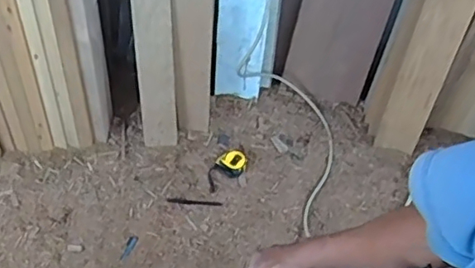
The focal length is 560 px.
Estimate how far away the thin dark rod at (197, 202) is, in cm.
148.5
